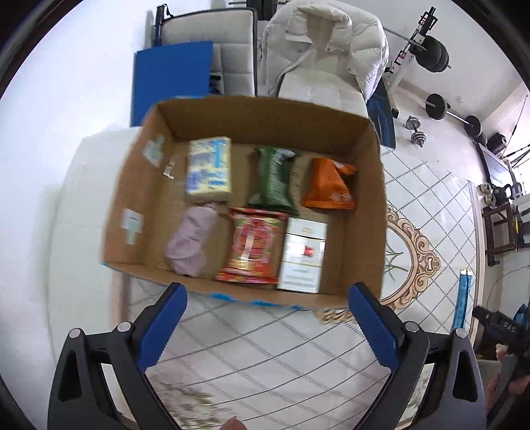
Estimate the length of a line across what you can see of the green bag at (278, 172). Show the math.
True size ≈ 9.1 cm
Edges: (272, 210), (282, 149)
Size in pixels = √((282 - 272)² + (210 - 149)²) = 62 px
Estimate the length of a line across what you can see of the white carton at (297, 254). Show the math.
True size ≈ 5.9 cm
Edges: (283, 252), (323, 260)
Size in pixels = √((323 - 283)² + (260 - 252)²) = 41 px
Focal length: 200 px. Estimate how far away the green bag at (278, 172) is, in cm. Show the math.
Distance = focal length · true size / size in pixels = 200 · 9.1 / 62 = 29.4 cm
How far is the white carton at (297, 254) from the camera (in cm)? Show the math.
Distance = focal length · true size / size in pixels = 200 · 5.9 / 41 = 28.8 cm
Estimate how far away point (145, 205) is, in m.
0.278
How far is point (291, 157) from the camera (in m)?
0.293
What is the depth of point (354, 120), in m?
0.244
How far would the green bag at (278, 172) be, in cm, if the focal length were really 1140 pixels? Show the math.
Distance = focal length · true size / size in pixels = 1140 · 9.1 / 62 = 167.3 cm
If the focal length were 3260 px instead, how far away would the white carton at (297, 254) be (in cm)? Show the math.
Distance = focal length · true size / size in pixels = 3260 · 5.9 / 41 = 469.1 cm
